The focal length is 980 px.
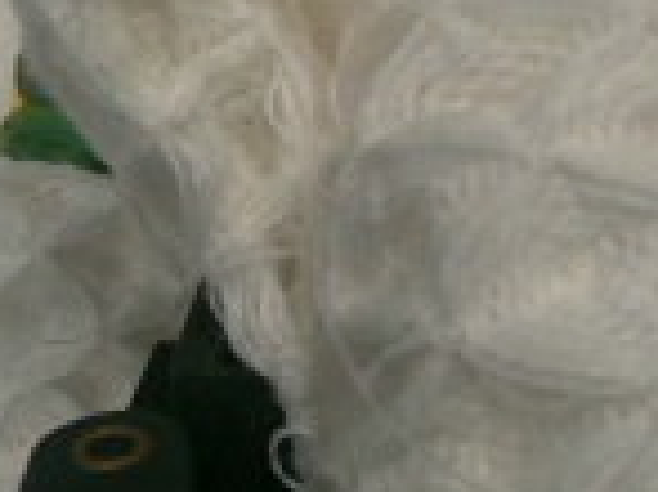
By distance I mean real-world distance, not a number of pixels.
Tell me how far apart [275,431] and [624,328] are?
30 mm

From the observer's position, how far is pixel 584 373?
0.060 meters

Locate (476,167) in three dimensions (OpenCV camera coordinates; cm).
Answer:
(1.0, -0.5, 6.5)

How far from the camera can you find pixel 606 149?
65mm

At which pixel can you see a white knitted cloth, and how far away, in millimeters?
(476,234), 64 millimeters

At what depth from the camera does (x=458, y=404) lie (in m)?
0.063

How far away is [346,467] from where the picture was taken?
6.9 centimetres

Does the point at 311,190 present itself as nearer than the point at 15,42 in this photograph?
Yes

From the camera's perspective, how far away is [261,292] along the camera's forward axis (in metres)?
0.078

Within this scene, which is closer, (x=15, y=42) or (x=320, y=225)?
(x=320, y=225)

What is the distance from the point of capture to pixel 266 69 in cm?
8.1

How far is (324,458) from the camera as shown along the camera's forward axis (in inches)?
2.86

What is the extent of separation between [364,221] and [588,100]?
18 mm

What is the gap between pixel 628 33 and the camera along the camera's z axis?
6.9 cm

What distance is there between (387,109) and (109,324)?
0.043 meters

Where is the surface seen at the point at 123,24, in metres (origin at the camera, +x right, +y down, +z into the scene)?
(-0.017, -0.018, 0.079)

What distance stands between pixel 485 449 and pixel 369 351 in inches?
0.44
